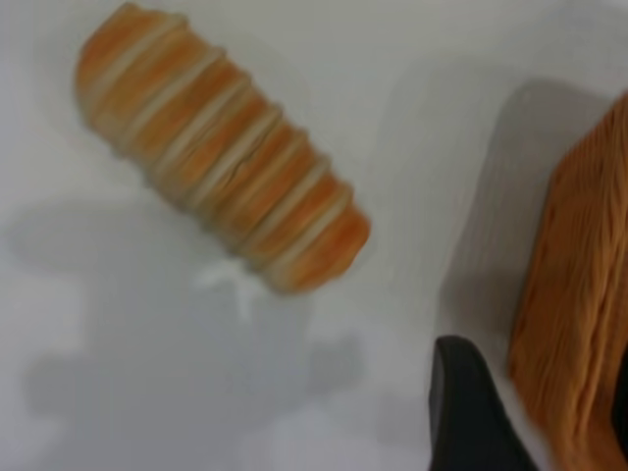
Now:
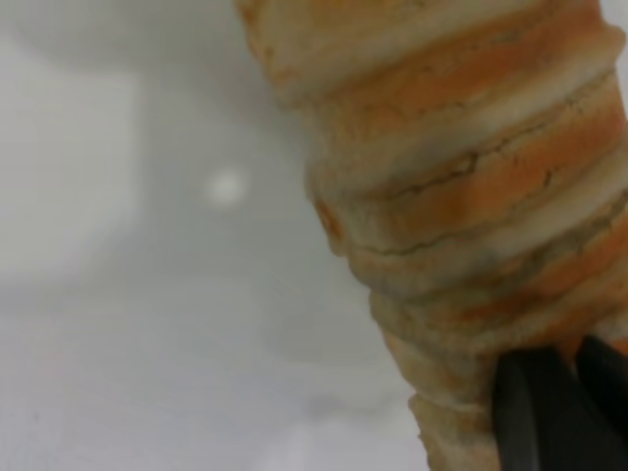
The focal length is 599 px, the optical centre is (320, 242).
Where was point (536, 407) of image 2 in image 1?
on the gripper
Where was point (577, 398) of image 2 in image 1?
on the gripper
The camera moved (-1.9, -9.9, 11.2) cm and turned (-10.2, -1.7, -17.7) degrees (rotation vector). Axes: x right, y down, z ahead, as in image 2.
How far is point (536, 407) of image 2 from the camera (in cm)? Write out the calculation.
Same point in image 1: it moves with the camera, so can't triangulate
Depth by eye ≈ 9.8 cm
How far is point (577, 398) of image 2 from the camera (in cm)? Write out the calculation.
Same point in image 1: it moves with the camera, so can't triangulate
Depth by eye ≈ 10.0 cm
